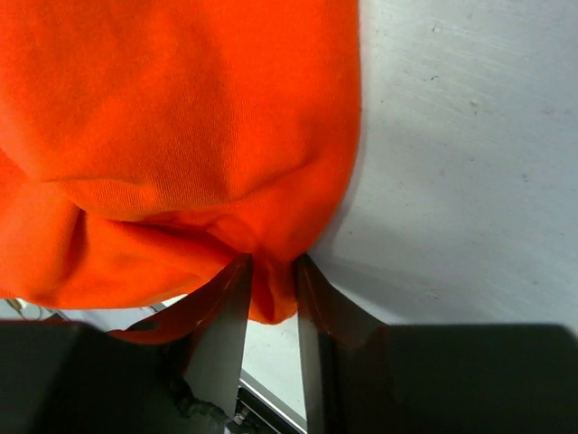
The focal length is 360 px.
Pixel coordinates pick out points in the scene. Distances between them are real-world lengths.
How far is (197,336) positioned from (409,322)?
9.4cm

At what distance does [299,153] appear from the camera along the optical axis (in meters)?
0.10

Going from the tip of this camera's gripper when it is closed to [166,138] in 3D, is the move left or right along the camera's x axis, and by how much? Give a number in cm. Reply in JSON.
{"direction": "left", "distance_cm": 2.8}

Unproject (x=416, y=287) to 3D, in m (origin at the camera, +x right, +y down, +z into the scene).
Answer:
(0.044, 0.023, 0.121)

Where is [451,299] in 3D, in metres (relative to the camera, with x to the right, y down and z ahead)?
(0.053, 0.025, 0.116)

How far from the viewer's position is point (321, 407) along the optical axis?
66mm

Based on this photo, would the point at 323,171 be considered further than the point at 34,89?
Yes

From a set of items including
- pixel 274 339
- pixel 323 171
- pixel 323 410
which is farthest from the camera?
pixel 274 339

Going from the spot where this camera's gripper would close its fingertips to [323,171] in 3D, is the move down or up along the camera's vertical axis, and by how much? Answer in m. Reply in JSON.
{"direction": "up", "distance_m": 0.032}

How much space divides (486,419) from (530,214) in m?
0.07

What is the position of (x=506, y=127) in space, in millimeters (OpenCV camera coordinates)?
(49, -21, 79)

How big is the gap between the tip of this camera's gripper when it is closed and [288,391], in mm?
142

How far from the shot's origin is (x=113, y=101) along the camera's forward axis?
0.09m

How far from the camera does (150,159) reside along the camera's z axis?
3.92 inches

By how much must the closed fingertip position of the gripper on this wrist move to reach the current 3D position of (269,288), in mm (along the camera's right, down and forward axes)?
(-2, 12, 2)

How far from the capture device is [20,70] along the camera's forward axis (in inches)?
3.12

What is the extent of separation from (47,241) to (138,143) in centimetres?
7.2

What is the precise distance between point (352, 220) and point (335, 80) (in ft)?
0.16

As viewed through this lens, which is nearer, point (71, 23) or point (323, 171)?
point (71, 23)

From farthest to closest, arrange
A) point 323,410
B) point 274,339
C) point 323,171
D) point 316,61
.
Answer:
point 274,339 > point 323,171 > point 316,61 > point 323,410

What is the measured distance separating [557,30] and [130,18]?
0.298 ft

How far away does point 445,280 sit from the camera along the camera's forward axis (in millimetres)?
113

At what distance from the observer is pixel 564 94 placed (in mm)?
70

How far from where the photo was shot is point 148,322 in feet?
0.25

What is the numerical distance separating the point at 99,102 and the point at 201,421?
7.9 cm

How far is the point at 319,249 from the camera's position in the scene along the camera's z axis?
0.14 m
